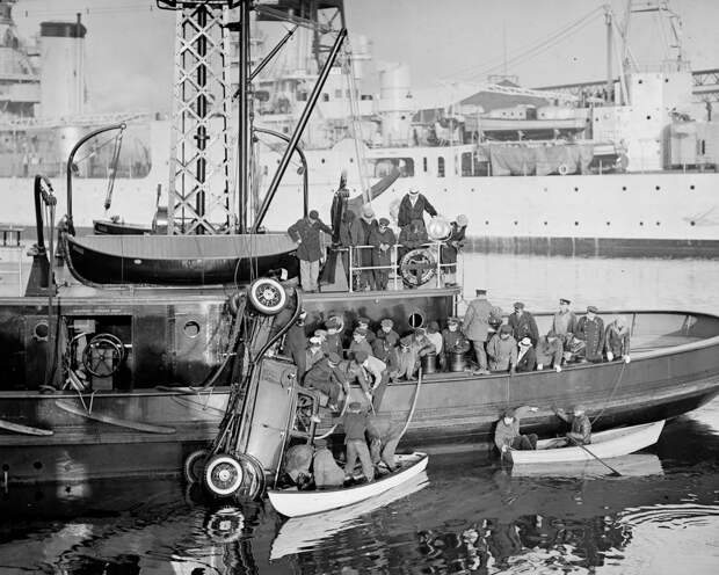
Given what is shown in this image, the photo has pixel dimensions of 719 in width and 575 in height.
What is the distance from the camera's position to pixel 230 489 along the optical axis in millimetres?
15195

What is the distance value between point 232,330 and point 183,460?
2.11 metres

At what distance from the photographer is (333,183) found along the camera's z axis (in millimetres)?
70875

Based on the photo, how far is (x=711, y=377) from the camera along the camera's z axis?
20172mm

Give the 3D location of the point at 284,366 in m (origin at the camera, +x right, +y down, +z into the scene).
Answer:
(-1.09, 1.16, 16.05)

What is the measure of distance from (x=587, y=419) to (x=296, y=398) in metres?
5.22

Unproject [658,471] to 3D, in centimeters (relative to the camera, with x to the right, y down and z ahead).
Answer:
(485, 299, 1789)

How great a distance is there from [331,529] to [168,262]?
5.35m

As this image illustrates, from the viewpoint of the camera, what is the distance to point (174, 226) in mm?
19922

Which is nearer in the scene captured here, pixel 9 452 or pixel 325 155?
pixel 9 452

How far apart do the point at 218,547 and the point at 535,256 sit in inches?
1961

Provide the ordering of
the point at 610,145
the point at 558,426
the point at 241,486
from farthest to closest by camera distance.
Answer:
1. the point at 610,145
2. the point at 558,426
3. the point at 241,486

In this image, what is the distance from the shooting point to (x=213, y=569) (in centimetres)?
1345

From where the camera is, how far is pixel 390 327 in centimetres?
1750

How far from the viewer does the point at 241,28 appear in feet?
59.7

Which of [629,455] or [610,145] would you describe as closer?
[629,455]

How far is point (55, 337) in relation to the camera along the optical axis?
16906 mm

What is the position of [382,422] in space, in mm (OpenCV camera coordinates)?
(355, 2119, 17266)

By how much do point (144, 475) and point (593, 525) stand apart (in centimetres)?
672

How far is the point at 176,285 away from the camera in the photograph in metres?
18.0

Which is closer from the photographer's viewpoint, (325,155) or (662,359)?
(662,359)

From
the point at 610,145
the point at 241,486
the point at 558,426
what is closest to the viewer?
the point at 241,486

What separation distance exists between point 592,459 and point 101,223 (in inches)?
448
